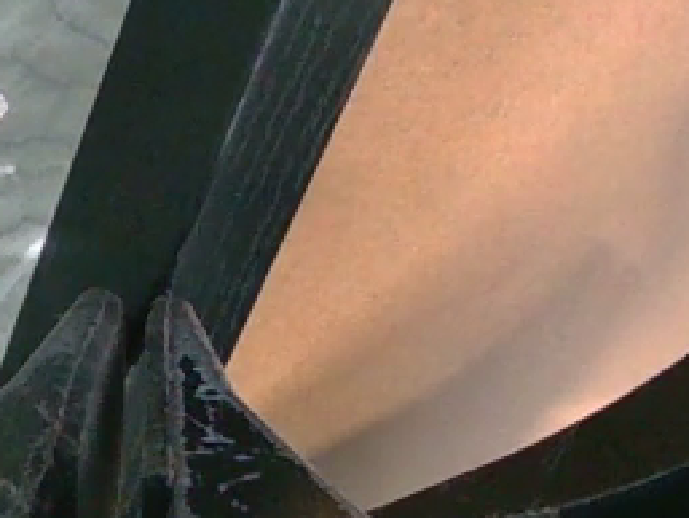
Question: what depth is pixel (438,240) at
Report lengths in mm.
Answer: roughly 202 millimetres

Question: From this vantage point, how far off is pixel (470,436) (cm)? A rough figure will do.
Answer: roughly 25 centimetres

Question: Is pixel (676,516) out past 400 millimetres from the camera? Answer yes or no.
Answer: no

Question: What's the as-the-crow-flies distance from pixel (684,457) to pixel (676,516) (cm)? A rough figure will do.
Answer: roughly 1 centimetre

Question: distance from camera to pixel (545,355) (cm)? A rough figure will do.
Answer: roughly 25 centimetres

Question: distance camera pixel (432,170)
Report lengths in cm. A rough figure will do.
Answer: roughly 19 centimetres

